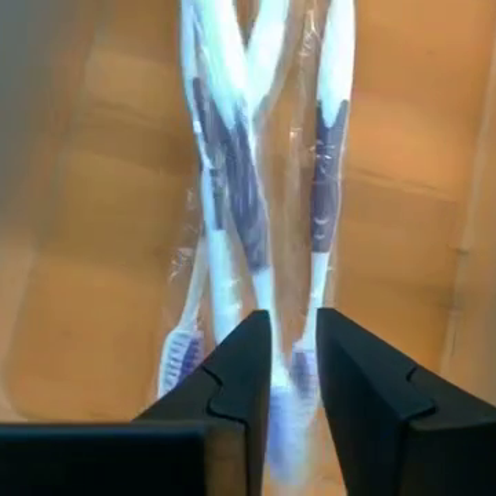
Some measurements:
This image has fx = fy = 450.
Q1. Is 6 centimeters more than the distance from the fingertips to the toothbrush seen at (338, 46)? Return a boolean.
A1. False

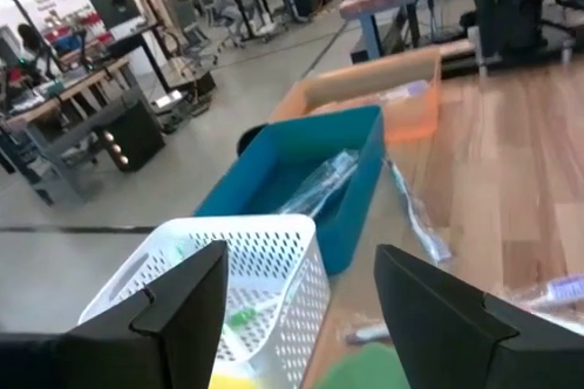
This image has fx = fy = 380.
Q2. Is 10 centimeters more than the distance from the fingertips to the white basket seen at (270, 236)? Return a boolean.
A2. False

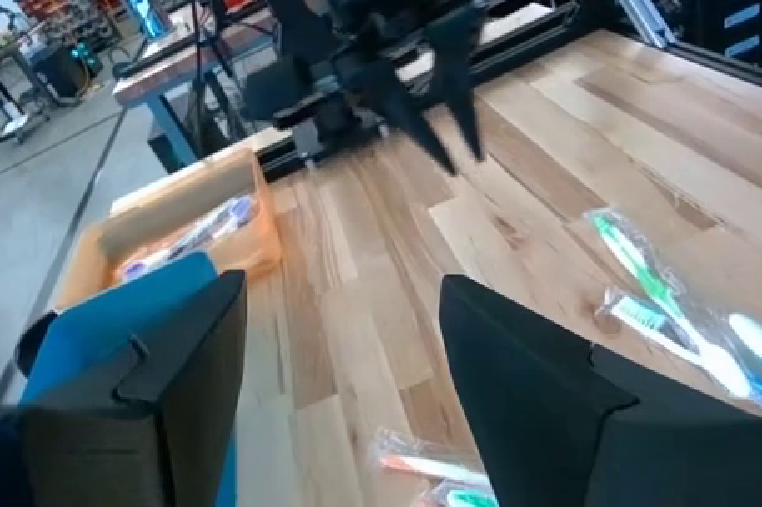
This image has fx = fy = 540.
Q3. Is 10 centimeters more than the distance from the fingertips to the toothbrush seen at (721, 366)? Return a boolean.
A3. False

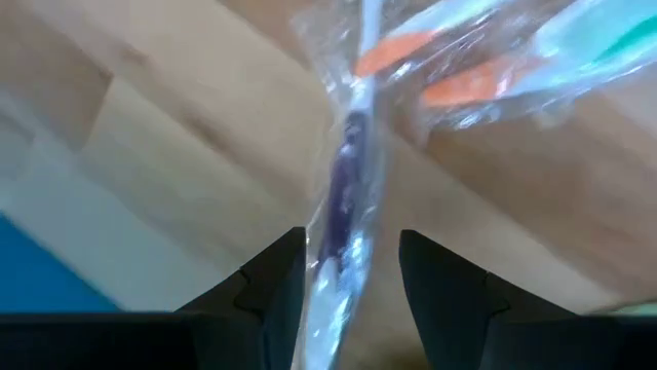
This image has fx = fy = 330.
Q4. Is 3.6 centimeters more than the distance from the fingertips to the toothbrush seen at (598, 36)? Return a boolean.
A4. False

